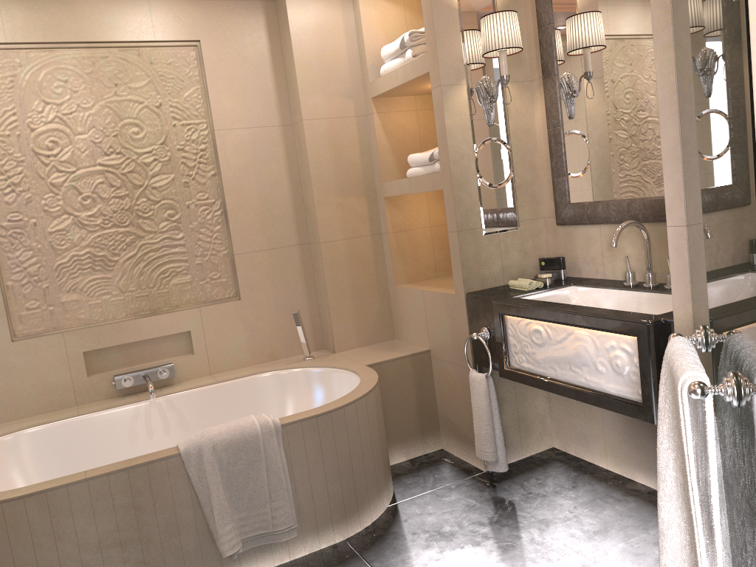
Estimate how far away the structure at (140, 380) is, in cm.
313.6
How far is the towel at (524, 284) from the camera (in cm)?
289.5
